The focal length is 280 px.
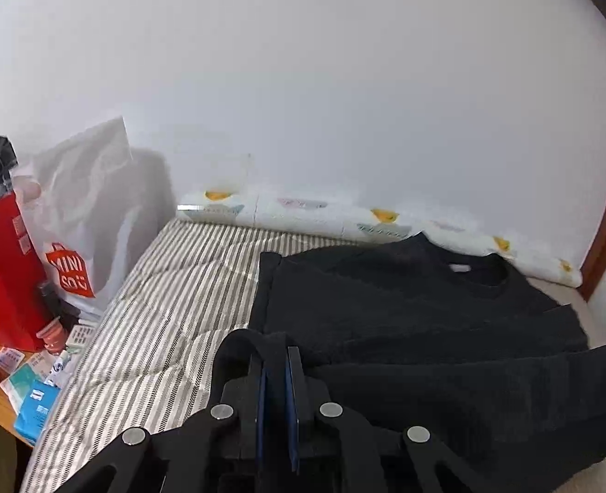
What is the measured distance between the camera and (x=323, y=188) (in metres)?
0.42

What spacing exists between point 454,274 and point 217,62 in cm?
43.5

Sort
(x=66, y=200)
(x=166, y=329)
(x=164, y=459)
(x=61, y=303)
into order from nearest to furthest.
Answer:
(x=164, y=459) < (x=166, y=329) < (x=66, y=200) < (x=61, y=303)

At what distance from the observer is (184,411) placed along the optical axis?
0.17 m

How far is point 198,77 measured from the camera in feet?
1.09

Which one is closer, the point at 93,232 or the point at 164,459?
the point at 164,459

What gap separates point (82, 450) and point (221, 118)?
0.42 m

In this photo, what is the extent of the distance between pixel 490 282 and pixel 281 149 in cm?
36.3

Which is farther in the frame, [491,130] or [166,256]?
[491,130]

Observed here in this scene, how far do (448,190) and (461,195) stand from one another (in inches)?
1.13

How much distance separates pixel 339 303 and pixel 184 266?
0.587 feet

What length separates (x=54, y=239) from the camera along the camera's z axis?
29.0 cm

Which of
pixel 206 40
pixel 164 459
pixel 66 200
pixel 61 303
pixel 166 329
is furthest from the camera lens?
pixel 61 303

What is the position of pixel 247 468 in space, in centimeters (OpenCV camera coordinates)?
(-1.3, 5.7, 5.6)

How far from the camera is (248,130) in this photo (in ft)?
1.24

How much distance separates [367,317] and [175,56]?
0.42 m

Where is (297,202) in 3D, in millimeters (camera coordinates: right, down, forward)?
(-8, -62, 401)

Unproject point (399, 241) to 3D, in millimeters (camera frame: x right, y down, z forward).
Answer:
(140, -10, 396)

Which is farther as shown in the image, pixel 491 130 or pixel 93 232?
pixel 491 130

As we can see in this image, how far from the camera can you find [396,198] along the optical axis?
426mm

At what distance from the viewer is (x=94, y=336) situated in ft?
0.66

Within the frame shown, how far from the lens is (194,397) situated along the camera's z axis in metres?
0.18

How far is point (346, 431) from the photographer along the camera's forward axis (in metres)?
0.07
